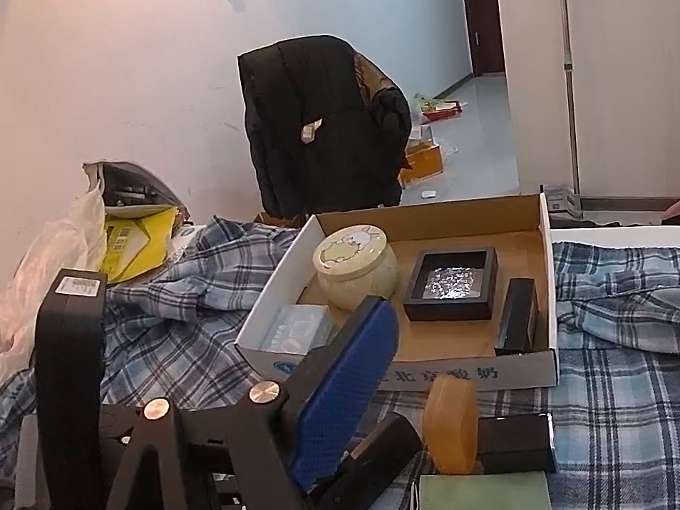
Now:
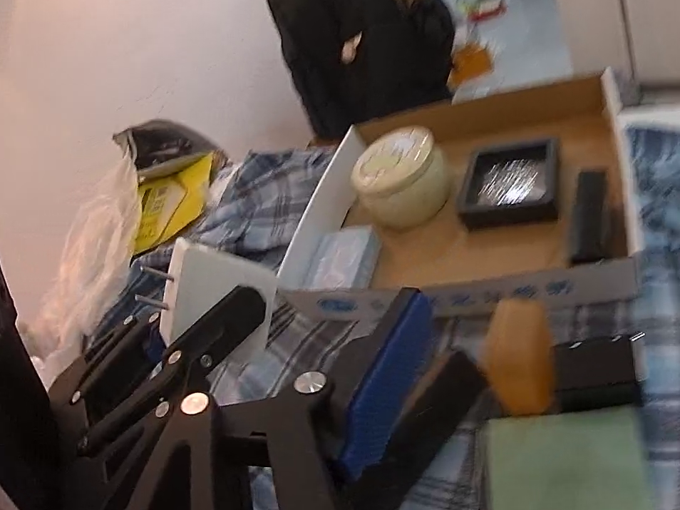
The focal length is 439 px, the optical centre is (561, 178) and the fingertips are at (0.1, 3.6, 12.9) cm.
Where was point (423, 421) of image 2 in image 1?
[365, 472]
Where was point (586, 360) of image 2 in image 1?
[508, 432]
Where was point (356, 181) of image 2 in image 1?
[317, 265]
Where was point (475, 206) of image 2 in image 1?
[419, 299]
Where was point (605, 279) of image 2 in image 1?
[528, 368]
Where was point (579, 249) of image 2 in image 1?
[506, 343]
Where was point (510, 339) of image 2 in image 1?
[445, 405]
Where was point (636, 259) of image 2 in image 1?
[556, 353]
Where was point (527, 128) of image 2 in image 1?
[470, 237]
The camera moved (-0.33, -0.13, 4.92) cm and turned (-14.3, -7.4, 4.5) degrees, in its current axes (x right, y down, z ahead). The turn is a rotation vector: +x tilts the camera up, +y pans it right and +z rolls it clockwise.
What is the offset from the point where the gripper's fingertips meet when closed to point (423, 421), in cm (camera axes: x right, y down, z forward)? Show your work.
In image 1: (365, 472)
Lens distortion: too large to triangulate
Estimated depth: about 17.6 cm
Right of the camera: about -6.5 cm
Down from the camera: about 11.4 cm
Offset = (right, down, depth) - fingertips = (-6.5, 11.4, 17.6) - (0.1, 3.6, 12.9) = (-6.6, 7.8, 4.7) cm
Between the fingers? no
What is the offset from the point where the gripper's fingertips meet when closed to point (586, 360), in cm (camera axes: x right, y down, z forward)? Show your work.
In image 1: (508, 432)
Lens distortion: too large to triangulate
Estimated depth: about 18.4 cm
Right of the camera: about 1.1 cm
Down from the camera: about 8.1 cm
Offset = (right, down, depth) - fingertips = (1.1, 8.1, 18.4) - (0.1, 3.6, 12.9) = (1.0, 4.5, 5.5) cm
Between the fingers? no
